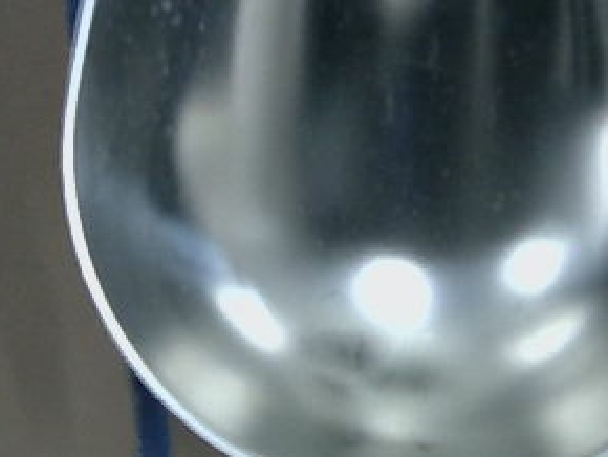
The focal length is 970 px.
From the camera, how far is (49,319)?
0.622ft

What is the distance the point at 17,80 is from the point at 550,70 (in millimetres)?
97

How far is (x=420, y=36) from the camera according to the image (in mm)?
160

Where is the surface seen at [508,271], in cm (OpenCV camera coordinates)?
(3.4, 0.7, 16.2)

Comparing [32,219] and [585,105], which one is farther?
[32,219]

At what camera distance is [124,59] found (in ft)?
0.495

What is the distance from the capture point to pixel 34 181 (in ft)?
0.606

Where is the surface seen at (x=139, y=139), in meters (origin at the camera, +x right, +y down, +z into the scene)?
(-0.026, -0.014, 0.154)

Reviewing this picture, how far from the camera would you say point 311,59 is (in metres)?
0.160

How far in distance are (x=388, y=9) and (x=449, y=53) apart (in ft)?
0.041

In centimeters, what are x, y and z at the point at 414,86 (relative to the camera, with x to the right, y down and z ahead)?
(1.8, -2.3, 16.0)

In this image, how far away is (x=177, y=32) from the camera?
0.155 m

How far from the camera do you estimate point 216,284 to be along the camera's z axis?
160mm

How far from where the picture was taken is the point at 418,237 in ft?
0.531

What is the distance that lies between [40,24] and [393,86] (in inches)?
2.68

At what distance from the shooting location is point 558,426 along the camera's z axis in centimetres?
16.0

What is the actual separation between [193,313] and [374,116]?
44mm

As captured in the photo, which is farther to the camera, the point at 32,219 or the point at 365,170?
the point at 32,219

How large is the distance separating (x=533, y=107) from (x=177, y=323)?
0.068 metres

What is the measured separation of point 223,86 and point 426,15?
0.116ft

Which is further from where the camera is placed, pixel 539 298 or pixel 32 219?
pixel 32 219
